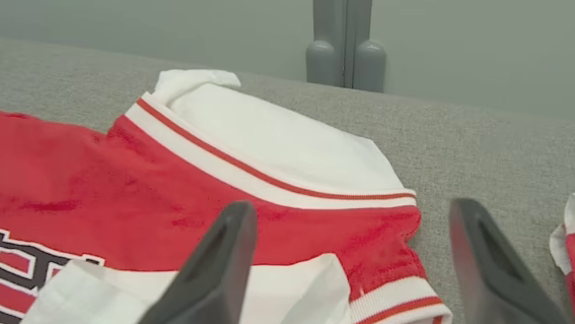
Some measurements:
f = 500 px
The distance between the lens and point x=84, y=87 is 34.4 cm.
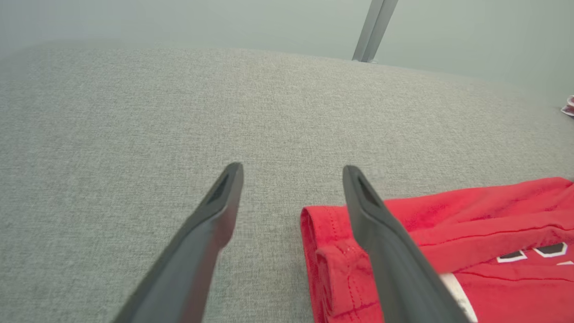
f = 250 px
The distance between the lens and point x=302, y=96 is 27.8 cm.
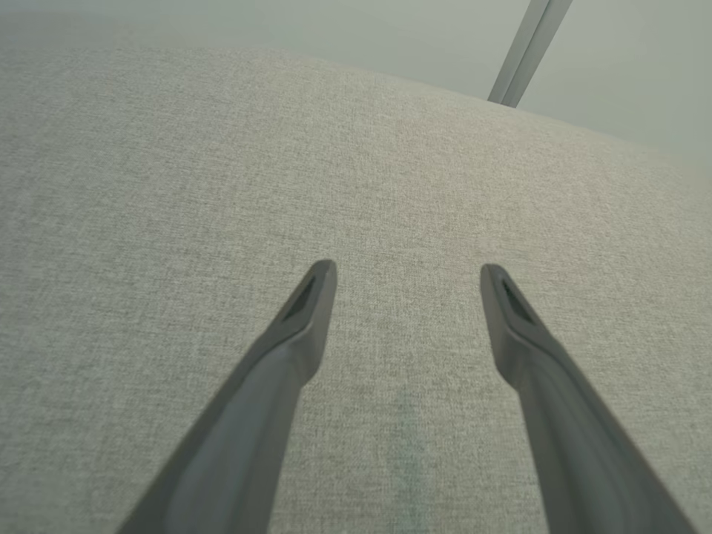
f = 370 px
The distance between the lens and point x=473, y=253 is 20.3 cm.
